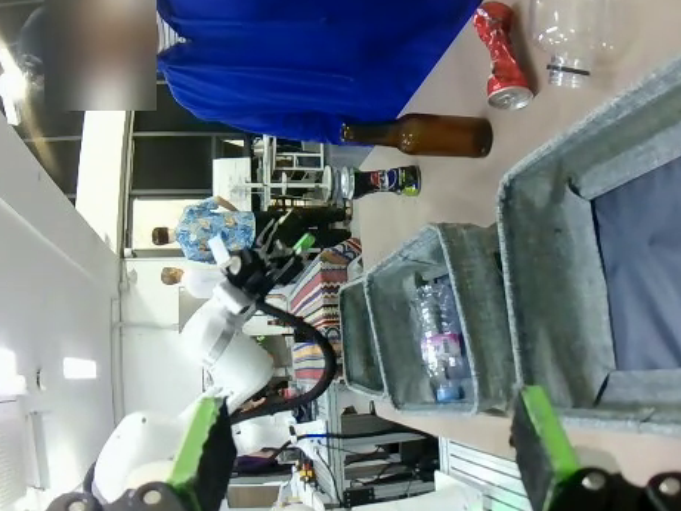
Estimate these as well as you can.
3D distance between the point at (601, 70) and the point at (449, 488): 89 centimeters.
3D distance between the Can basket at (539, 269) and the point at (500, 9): 31 centimeters.
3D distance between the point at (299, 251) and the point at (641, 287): 66 centimeters.
